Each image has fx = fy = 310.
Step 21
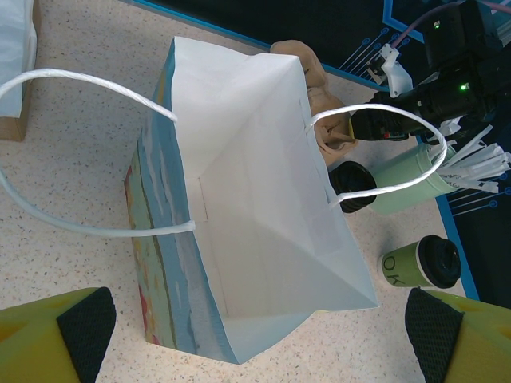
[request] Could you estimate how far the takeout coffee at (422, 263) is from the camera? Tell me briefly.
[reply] Close to 19.7 in.
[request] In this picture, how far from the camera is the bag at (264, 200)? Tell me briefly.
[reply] 12.3 in from the camera.
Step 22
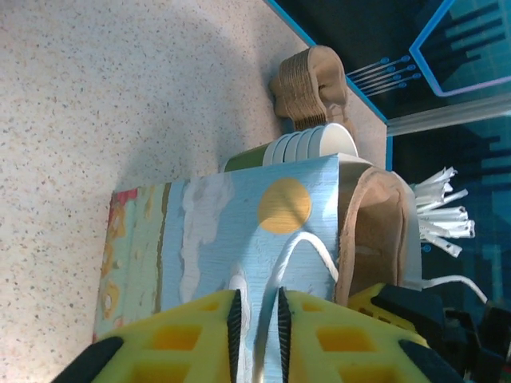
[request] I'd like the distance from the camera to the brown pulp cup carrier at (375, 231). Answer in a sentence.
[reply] I'd say 8.8 in.
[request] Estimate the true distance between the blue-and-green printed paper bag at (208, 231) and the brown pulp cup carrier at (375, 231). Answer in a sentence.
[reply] I get 4.7 in.
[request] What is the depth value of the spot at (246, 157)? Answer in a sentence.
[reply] Its depth is about 15.8 in.
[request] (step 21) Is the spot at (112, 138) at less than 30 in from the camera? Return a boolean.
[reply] true
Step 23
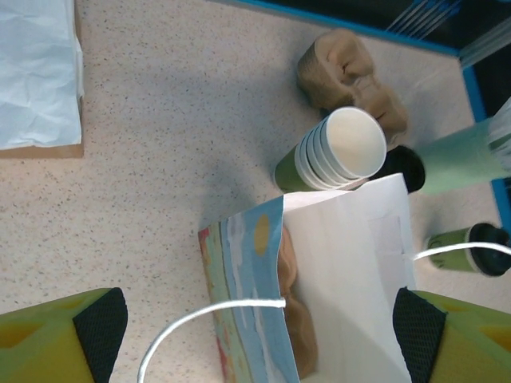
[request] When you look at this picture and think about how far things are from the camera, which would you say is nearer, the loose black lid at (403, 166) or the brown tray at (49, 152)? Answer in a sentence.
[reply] The brown tray is nearer the lens.
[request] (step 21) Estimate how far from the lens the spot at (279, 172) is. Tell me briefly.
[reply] About 11.3 in from the camera.
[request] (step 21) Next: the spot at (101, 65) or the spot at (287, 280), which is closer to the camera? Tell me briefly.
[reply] The spot at (287, 280), it seems.
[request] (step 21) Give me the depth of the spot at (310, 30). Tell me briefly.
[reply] Roughly 26.8 in.
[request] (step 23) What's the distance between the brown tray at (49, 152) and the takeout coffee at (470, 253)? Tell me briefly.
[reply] ~24.7 in
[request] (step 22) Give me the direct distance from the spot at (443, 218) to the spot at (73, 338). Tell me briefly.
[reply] Roughly 23.8 in.
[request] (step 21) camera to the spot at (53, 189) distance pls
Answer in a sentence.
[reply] I'd estimate 15.0 in.
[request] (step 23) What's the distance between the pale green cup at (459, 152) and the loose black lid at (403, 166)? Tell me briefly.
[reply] About 3.6 in apart.
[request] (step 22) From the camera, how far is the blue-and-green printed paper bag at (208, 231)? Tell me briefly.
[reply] 8.0 in or so.
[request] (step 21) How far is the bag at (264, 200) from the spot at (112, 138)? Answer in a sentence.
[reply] They're about 10.3 in apart.
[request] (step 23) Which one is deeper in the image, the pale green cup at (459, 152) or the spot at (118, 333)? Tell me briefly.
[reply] The pale green cup at (459, 152), by depth.
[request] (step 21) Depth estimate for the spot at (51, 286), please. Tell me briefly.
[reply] Estimated at 13.6 in.
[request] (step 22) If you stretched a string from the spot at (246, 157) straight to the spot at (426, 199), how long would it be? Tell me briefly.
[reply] 13.2 in
